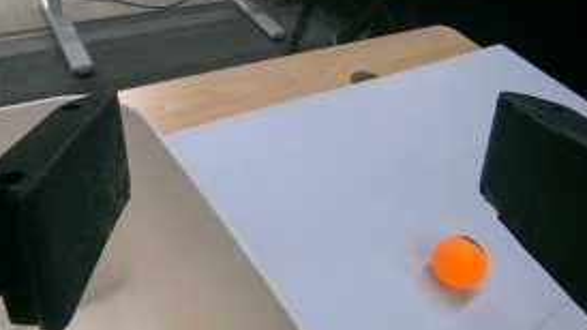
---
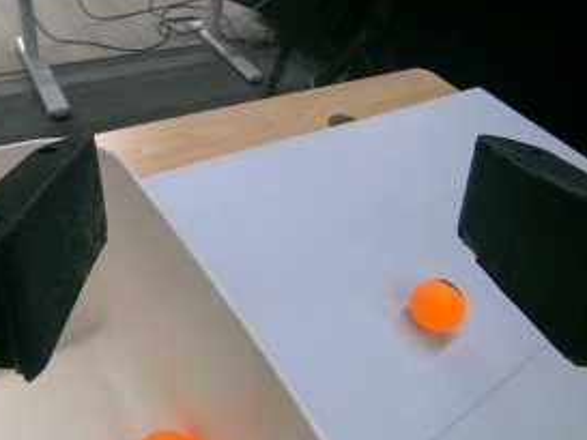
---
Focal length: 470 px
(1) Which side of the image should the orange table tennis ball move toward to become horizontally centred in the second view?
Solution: left
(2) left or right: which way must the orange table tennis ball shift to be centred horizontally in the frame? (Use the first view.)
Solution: left
